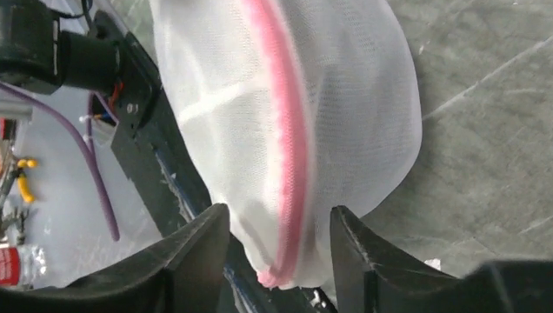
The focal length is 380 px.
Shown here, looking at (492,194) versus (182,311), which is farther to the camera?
(492,194)

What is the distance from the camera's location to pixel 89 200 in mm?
527

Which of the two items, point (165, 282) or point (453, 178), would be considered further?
point (453, 178)

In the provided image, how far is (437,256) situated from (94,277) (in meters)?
0.183

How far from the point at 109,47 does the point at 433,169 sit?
393 millimetres

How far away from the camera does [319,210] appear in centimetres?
14.1

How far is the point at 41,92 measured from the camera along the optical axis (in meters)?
0.416

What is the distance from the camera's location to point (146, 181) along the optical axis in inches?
16.41

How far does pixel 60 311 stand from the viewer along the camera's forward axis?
0.046 metres

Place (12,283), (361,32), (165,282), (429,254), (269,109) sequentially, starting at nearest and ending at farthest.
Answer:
(165,282), (269,109), (361,32), (429,254), (12,283)

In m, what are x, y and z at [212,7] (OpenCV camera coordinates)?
(-0.023, -0.053, 0.137)

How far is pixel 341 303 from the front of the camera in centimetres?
11.8

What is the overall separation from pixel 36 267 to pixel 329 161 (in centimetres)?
66.8

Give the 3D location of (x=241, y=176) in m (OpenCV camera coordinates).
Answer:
(-0.013, 0.008, 0.142)

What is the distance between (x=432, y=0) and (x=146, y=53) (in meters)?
0.332

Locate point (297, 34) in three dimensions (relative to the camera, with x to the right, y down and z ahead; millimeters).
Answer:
(7, -41, 127)

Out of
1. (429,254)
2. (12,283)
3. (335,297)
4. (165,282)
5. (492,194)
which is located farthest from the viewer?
(12,283)

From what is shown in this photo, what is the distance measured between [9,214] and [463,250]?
2.811 feet

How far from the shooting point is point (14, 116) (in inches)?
28.05

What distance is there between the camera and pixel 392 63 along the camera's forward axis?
7.52 inches

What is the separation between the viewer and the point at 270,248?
0.140 meters

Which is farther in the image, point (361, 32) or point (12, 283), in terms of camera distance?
point (12, 283)
